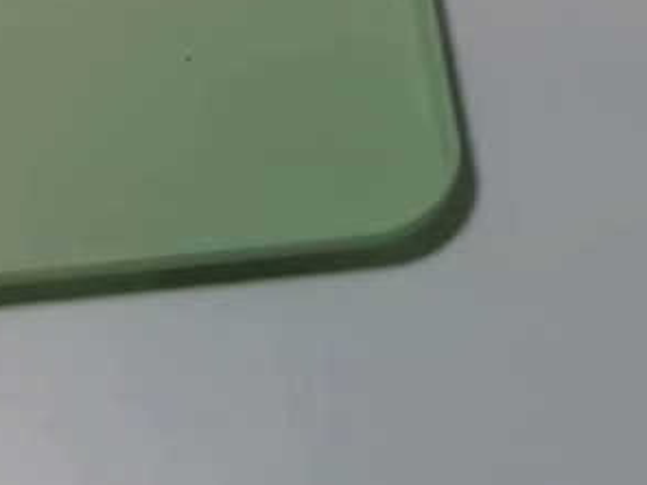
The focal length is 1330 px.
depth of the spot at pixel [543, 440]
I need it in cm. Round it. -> 38
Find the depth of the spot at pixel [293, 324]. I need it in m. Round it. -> 0.40
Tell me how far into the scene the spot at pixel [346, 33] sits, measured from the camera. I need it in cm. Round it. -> 46
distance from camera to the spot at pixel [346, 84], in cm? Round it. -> 45
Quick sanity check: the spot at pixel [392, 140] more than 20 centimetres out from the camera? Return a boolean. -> true
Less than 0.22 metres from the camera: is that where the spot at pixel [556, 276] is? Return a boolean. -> false
